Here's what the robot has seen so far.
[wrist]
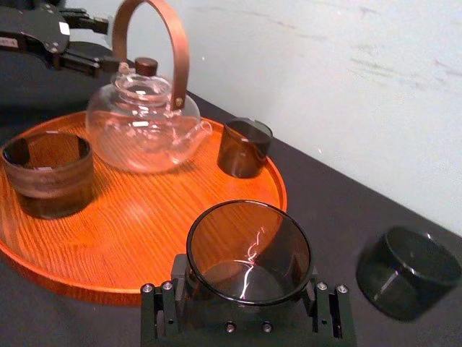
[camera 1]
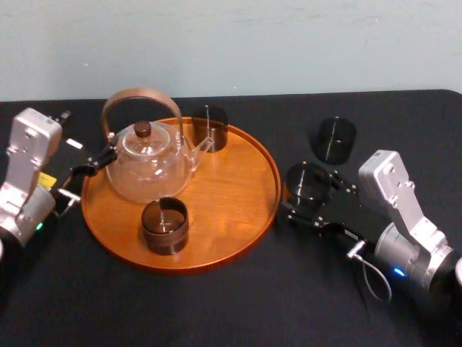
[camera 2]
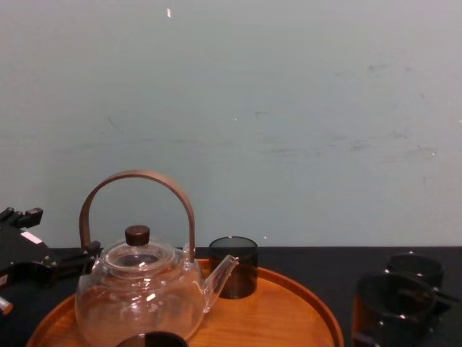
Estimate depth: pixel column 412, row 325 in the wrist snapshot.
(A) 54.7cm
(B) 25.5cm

B

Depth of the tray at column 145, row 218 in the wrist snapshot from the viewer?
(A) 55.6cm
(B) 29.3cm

B

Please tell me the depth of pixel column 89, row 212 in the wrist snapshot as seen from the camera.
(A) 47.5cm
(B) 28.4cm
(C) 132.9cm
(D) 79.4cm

B

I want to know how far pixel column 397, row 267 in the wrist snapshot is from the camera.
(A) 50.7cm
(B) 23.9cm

B

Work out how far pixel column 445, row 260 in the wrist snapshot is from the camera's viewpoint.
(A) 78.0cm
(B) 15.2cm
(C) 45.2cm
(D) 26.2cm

D

